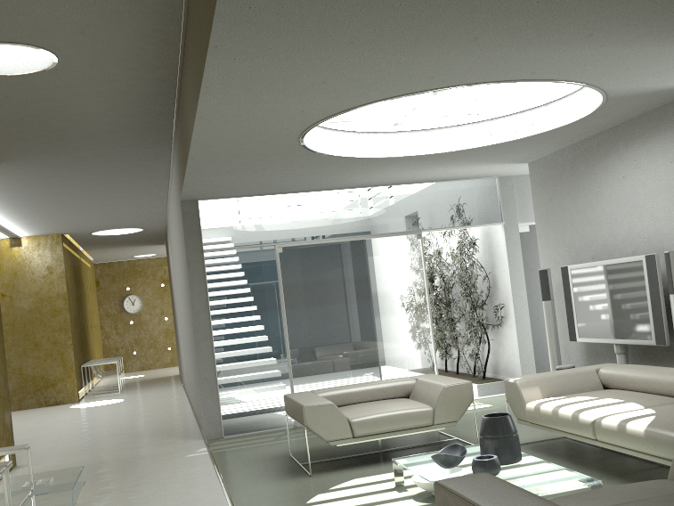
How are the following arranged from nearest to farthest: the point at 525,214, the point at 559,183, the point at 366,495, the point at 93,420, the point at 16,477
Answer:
the point at 366,495
the point at 16,477
the point at 559,183
the point at 525,214
the point at 93,420

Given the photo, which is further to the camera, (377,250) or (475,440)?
(377,250)

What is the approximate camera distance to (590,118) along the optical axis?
6.83 metres

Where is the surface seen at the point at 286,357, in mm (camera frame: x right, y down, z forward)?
(-584, 1208, 9089)

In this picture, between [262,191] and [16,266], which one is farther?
[16,266]

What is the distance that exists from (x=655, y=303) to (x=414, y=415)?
224 cm

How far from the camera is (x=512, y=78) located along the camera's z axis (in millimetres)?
5228

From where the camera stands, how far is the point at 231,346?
896 cm

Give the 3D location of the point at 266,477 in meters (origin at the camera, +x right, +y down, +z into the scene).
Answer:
(-0.58, 1.85, 6.44)

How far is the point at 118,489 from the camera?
21.9 ft

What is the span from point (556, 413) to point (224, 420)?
4.35m

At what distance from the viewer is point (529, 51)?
183 inches

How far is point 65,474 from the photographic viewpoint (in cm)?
601

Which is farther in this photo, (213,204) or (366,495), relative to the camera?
(213,204)

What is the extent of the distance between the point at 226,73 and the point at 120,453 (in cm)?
547

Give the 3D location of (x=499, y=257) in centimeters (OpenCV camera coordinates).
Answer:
(208, 5, 1001)

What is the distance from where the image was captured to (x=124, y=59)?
5.83 meters

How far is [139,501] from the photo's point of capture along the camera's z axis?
6114mm

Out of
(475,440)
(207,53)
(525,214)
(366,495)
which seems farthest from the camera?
(525,214)

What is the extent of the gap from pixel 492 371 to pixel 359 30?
739 cm

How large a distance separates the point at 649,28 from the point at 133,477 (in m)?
5.55

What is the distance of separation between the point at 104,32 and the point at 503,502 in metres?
4.01

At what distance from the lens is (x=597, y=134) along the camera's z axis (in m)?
7.61
